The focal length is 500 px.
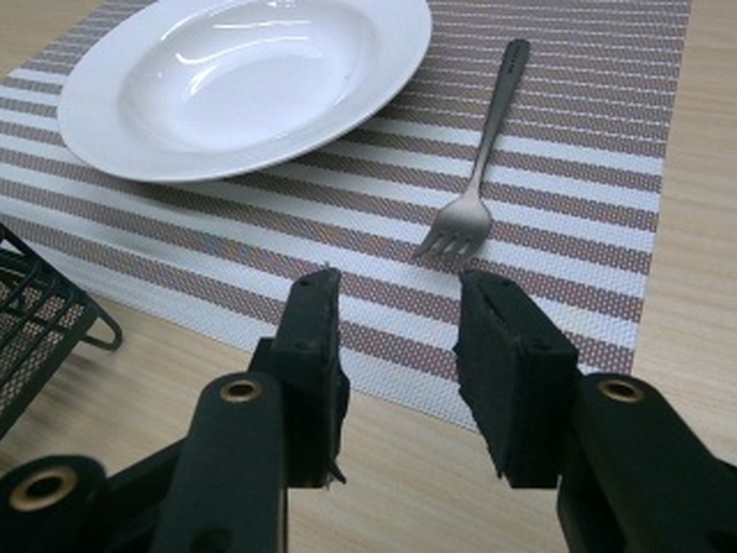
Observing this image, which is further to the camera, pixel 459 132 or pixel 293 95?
pixel 293 95

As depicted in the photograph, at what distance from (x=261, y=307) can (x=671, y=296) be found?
0.160 m

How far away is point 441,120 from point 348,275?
10.8 centimetres

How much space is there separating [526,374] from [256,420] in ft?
0.126

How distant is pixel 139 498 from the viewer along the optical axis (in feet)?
0.207

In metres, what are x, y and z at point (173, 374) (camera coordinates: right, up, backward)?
(-0.078, -0.039, -0.199)

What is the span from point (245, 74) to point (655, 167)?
0.776ft

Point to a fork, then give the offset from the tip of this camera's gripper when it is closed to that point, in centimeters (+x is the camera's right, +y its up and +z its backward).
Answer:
(487, 148), offset (5.1, 6.8, -13.0)

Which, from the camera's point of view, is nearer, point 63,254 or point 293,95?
point 63,254

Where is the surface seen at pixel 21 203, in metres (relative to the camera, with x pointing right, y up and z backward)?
(-0.198, 0.042, -0.280)

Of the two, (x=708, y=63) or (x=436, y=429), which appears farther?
(x=708, y=63)

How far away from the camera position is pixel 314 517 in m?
0.161

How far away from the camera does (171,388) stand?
7.70 inches

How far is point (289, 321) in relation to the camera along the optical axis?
8.3 centimetres

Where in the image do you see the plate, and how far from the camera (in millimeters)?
(238, 70), 316 millimeters

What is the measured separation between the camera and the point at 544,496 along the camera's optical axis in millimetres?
155

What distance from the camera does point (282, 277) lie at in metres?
0.220

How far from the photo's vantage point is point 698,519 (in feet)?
0.161

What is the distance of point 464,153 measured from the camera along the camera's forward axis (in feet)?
0.822
